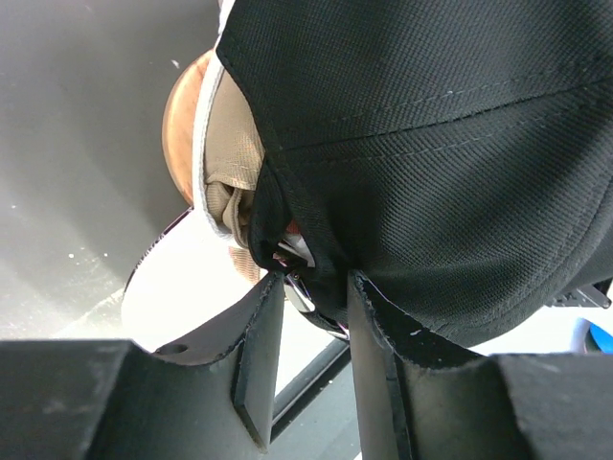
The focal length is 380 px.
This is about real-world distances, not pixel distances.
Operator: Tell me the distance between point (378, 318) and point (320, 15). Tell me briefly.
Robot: approx 0.095 m
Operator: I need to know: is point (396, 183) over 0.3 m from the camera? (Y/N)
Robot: N
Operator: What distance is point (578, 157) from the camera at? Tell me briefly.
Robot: It's 0.123 m away.
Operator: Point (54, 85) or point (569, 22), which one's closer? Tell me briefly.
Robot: That would be point (569, 22).
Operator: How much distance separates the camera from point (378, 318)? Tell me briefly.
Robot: Looks like 0.095 m.
